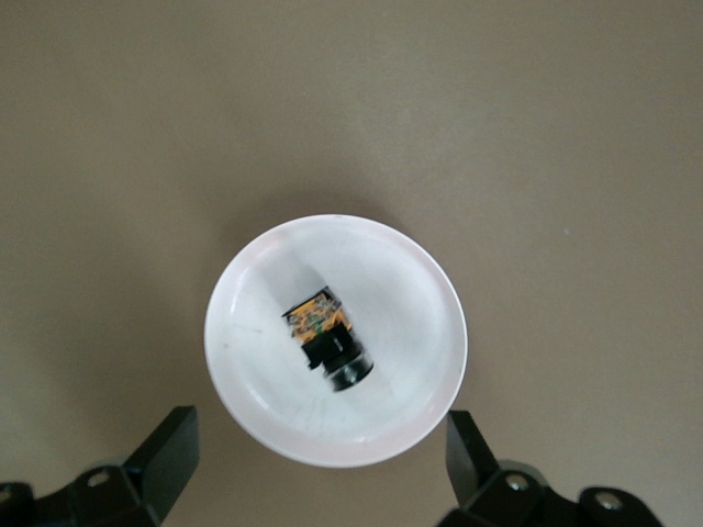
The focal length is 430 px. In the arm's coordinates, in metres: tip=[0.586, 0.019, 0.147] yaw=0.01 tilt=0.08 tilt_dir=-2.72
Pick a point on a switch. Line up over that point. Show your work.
Switch: at (326, 340)
Spot straight below the gripper: (349, 329)
Offset right in the image: about -0.014 m
Offset up in the image: about -0.006 m
Image right, in the arm's axes = (cos(yaw), sin(yaw)) = (cos(0.01), sin(0.01)) = (1.000, 0.010)
Image up, in the arm's axes = (-sin(yaw), cos(yaw)) = (-0.010, 1.000)
Move = offset right * image right + offset up * image up = -0.014 * (1.000, 0.010) + (-0.006) * (-0.010, 1.000) = (-0.014, -0.006) m
Goal = tip + move = (0.586, 0.019) + (-0.014, -0.006) = (0.572, 0.013) m
Length of the move = sqrt((-0.014)^2 + (-0.006)^2) = 0.015 m
Already lined up (within 0.02 m)? 0.015 < 0.02, so yes
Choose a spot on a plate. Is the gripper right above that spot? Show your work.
Plate: at (264, 384)
Spot straight below the gripper: (349, 329)
Offset right in the image: about -0.064 m
Offset up in the image: about -0.048 m
Image right, in the arm's axes = (cos(yaw), sin(yaw)) = (cos(0.01), sin(0.01)) = (1.000, 0.010)
Image up, in the arm's axes = (-sin(yaw), cos(yaw)) = (-0.010, 1.000)
Move = offset right * image right + offset up * image up = -0.064 * (1.000, 0.010) + (-0.048) * (-0.010, 1.000) = (-0.064, -0.049) m
Goal = tip + move = (0.586, 0.019) + (-0.064, -0.049) = (0.522, -0.030) m
Length of the move = sqrt((-0.064)^2 + (-0.049)^2) = 0.081 m
Lined up (within 0.02 m)? 0.081 >= 0.02, so no
